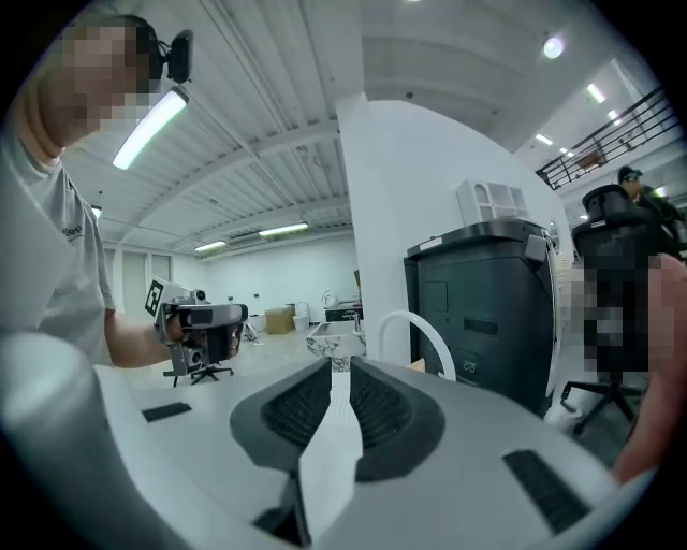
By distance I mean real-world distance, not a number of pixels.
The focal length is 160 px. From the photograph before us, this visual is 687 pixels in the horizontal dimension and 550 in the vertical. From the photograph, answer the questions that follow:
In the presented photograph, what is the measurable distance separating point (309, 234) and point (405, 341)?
386.9cm

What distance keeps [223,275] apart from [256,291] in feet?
4.350

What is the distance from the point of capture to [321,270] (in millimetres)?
4377

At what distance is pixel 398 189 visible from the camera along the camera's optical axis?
83.9 cm

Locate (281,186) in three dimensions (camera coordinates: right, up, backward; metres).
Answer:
(-0.969, 1.432, -2.283)

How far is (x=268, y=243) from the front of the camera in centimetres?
418.7

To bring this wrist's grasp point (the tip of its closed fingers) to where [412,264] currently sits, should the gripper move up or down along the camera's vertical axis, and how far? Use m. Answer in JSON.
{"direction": "up", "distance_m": 0.117}

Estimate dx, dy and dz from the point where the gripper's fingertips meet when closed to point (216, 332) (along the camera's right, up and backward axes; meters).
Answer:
(-0.205, -0.040, -0.117)

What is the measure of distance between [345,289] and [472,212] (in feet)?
11.115

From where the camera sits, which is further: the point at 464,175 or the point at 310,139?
the point at 464,175

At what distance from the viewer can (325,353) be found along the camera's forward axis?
3.805 feet

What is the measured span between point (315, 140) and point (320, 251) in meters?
3.087

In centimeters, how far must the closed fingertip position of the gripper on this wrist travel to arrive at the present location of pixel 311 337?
117.7

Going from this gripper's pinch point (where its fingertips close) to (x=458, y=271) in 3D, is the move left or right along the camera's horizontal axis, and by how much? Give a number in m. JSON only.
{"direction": "right", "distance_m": 0.425}

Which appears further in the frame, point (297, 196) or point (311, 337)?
point (297, 196)

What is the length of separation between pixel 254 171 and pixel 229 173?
14.87 inches

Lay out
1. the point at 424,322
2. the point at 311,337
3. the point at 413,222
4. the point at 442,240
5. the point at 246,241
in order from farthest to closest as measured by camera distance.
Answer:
the point at 246,241
the point at 311,337
the point at 413,222
the point at 442,240
the point at 424,322

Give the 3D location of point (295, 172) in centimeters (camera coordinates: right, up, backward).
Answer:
(-70.2, 155.2, -211.7)

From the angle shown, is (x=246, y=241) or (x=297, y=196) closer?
(x=297, y=196)

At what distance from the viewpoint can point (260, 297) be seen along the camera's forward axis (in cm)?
451.0

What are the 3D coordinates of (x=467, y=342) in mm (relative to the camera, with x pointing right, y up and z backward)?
(442, -232, -472)

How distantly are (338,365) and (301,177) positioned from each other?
2.575m

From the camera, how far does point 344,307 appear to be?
6.787ft

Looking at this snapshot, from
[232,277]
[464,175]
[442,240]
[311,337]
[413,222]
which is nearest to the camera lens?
[442,240]

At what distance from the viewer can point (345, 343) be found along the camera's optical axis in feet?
3.757

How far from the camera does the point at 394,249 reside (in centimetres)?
83.5

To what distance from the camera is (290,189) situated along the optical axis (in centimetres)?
253.4
